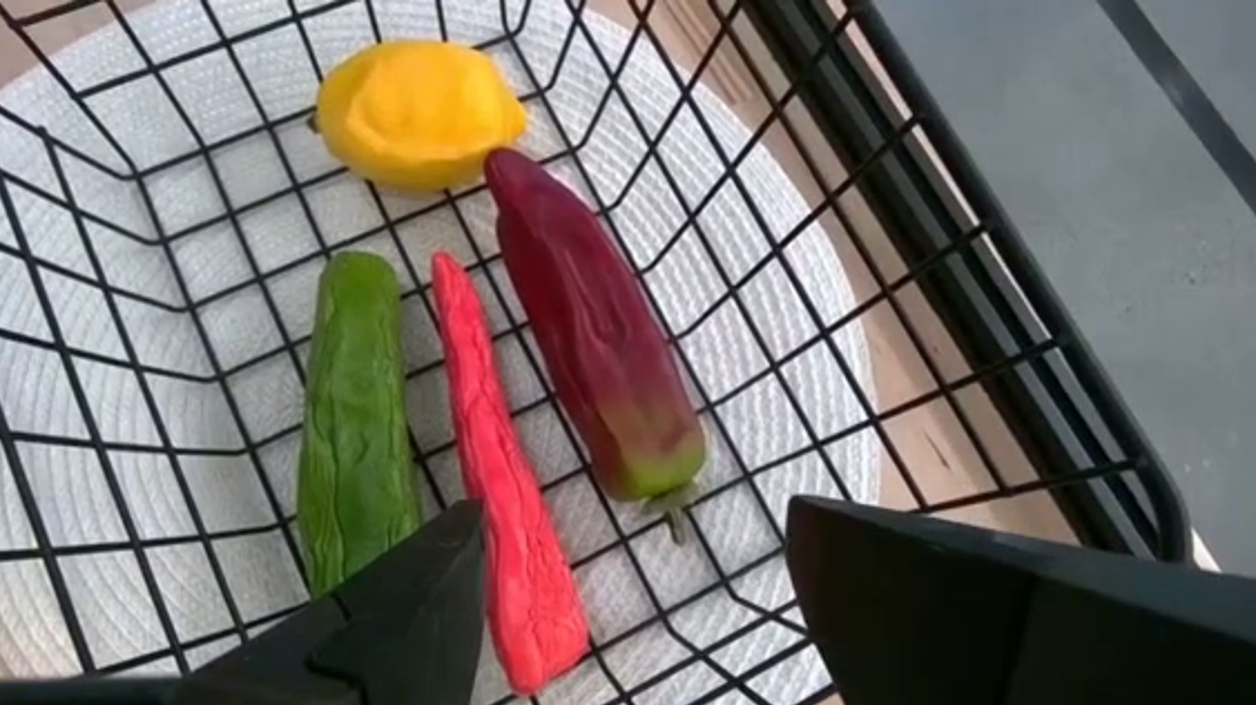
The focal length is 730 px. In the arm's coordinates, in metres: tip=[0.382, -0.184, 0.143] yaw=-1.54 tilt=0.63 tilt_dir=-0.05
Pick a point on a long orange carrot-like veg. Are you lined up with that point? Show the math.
Long orange carrot-like veg: pixel (532, 599)
Going straight down, the gripper lands at: (580, 568)
Offset right in the picture ~ -0.016 m
Offset up in the picture ~ -0.011 m
Picture right, in the arm's axes = (cos(yaw), sin(yaw)) = (cos(-1.54), sin(-1.54)) = (0.031, -1.000)
Picture up, in the arm's axes = (-sin(yaw), cos(yaw)) = (1.000, 0.031)
Move = offset right * picture right + offset up * picture up = -0.016 * (0.031, -1.000) + (-0.011) * (1.000, 0.031) = (-0.011, 0.016) m
New position = tip + move = (0.382, -0.184) + (-0.011, 0.016) = (0.371, -0.168) m
Length of the move = sqrt((-0.011)**2 + 0.016**2) = 0.019 m
Lined up (within 0.02 m)? 0.019 < 0.02, so yes
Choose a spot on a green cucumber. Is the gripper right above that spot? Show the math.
Green cucumber: pixel (360, 512)
Going straight down, the gripper lands at: (580, 568)
Offset right in the picture ~ -0.068 m
Offset up in the picture ~ 0.014 m
Picture right, in the arm's axes = (cos(yaw), sin(yaw)) = (cos(-1.54), sin(-1.54)) = (0.031, -1.000)
Picture up, in the arm's axes = (-sin(yaw), cos(yaw)) = (1.000, 0.031)
Move = offset right * picture right + offset up * picture up = -0.068 * (0.031, -1.000) + 0.014 * (1.000, 0.031) = (0.012, 0.068) m
New position = tip + move = (0.382, -0.184) + (0.012, 0.068) = (0.394, -0.116) m
Length of the move = sqrt(0.012**2 + 0.068**2) = 0.069 m
Lined up (within 0.02 m)? 0.069 >= 0.02, so no
